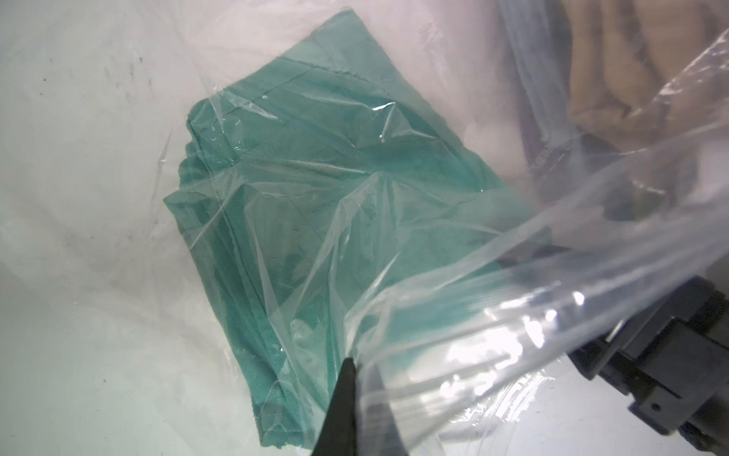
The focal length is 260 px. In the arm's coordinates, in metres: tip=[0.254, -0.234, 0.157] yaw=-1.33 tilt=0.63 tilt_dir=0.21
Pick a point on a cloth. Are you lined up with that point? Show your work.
Cloth: at (315, 133)
Going straight down, the gripper lands at: (357, 308)
Gap right in the image ≈ -0.041 m
Gap up in the image ≈ 0.156 m
Image right, in the arm's axes = (cos(yaw), sin(yaw)) = (cos(-1.33), sin(-1.33)) = (0.238, -0.971)
Image up, in the arm's axes = (-sin(yaw), cos(yaw)) = (0.971, 0.238)
Move = gap right × image right + gap up × image up = -0.041 × (0.238, -0.971) + 0.156 × (0.971, 0.238) = (0.142, 0.077) m
Goal = tip + move = (0.254, -0.234) + (0.142, 0.077) = (0.396, -0.157) m
Distance to move = √(0.142² + 0.077²) = 0.162 m
Lined up (within 0.02 m)? 0.162 ≥ 0.02, so no
